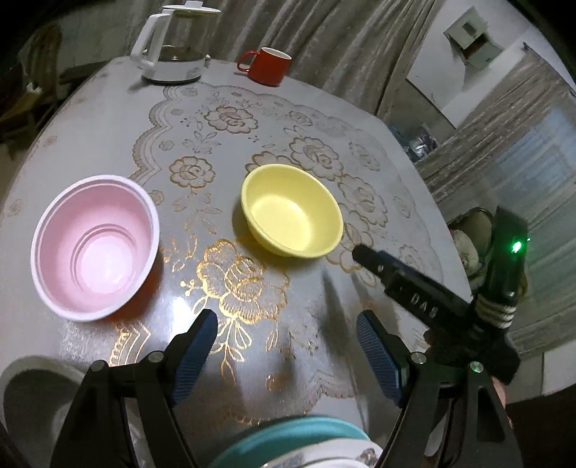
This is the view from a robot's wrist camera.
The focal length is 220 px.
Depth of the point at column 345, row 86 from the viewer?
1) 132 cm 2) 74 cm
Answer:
1
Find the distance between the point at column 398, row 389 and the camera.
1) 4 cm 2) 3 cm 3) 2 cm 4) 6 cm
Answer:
4
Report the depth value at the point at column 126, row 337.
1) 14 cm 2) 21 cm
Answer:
1
